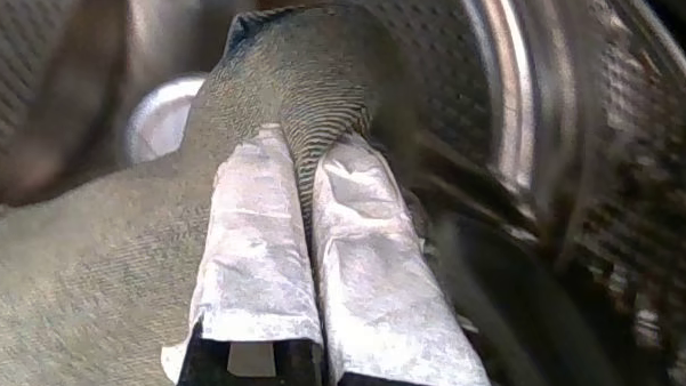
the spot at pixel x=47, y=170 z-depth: 59.3 cm
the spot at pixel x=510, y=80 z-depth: 61.6 cm
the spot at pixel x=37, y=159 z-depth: 59.2 cm
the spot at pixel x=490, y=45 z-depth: 61.2 cm
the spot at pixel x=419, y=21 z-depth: 60.6 cm
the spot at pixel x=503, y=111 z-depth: 62.2 cm
